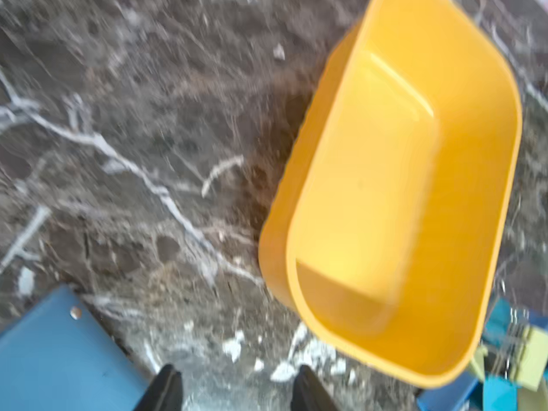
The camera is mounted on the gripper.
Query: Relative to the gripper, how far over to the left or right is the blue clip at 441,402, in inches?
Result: 6.9 in to the right.
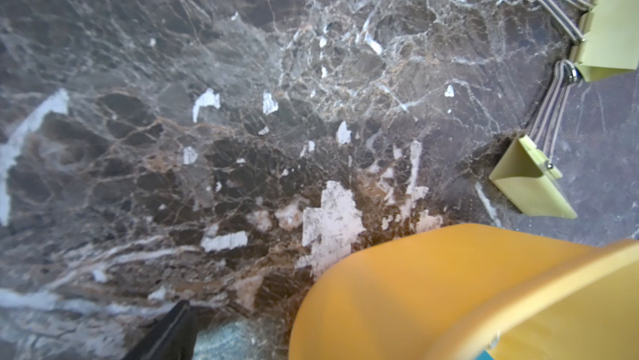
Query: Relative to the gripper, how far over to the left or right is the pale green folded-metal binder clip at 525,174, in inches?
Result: 5.1 in to the right.
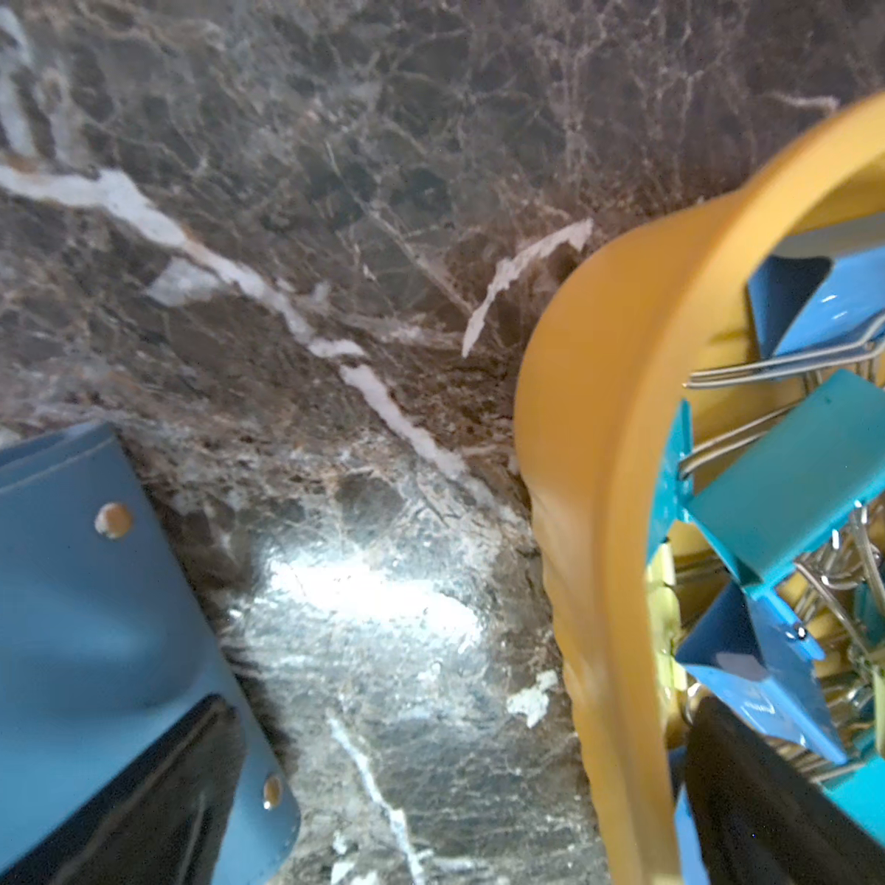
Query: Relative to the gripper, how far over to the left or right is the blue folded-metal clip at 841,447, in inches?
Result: 3.5 in to the right.
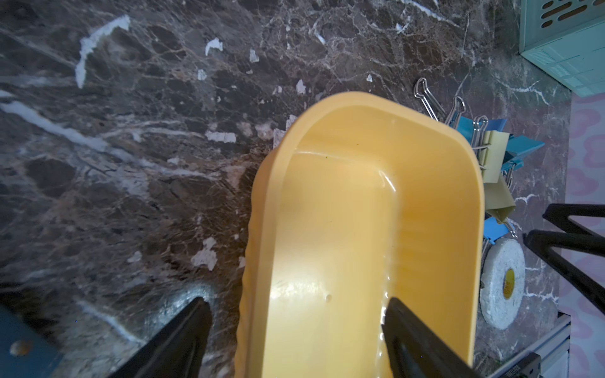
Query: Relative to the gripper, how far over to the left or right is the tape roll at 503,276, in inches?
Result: 11.0 in to the right.
